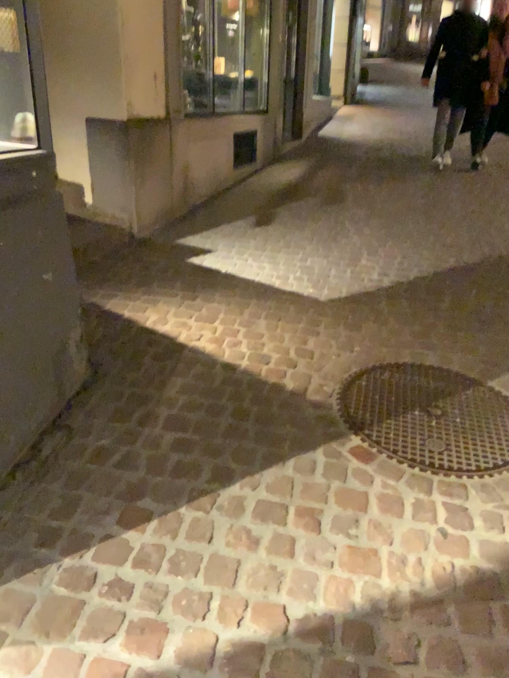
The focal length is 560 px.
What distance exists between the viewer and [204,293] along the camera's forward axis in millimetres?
3062

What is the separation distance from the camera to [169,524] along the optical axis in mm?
1624

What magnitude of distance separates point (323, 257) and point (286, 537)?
92.5 inches

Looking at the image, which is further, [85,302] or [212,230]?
[212,230]

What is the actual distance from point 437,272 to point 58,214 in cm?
232

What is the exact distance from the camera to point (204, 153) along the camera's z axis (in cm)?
462

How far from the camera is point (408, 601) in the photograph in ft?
4.69

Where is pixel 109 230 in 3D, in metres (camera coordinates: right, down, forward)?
(-1.01, -0.71, 3.94)

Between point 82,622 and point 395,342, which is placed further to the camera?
point 395,342

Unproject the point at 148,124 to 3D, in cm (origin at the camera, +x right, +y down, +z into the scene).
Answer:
(-69, -136, 371)

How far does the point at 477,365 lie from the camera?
2398mm

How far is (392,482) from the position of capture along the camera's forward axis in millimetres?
1816

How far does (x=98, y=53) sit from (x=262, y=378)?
104 inches

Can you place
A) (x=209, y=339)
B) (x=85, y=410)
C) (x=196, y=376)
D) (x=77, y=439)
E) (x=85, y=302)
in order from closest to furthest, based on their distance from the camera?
(x=77, y=439), (x=85, y=410), (x=196, y=376), (x=209, y=339), (x=85, y=302)

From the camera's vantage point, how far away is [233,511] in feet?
5.52

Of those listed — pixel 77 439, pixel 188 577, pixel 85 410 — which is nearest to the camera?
pixel 188 577

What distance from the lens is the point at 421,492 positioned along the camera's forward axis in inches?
70.0

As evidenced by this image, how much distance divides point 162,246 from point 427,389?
2.11m

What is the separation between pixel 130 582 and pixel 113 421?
0.69m

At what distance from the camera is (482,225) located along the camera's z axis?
4.09 meters

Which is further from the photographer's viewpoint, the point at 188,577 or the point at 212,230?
the point at 212,230

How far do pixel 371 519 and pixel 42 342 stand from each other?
1.21 metres

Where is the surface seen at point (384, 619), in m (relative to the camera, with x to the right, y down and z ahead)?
(0.32, 0.71, 1.40)
